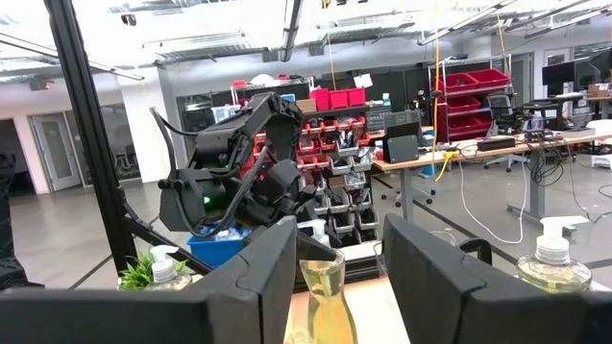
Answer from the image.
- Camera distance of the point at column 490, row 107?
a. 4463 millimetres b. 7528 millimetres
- a
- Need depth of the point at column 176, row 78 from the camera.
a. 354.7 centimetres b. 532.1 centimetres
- b
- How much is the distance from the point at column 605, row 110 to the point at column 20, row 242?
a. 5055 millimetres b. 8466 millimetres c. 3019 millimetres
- b
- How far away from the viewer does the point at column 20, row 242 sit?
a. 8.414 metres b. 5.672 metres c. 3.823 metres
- c
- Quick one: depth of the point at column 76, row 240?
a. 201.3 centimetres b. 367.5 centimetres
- b
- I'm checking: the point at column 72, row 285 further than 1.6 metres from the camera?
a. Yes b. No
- a
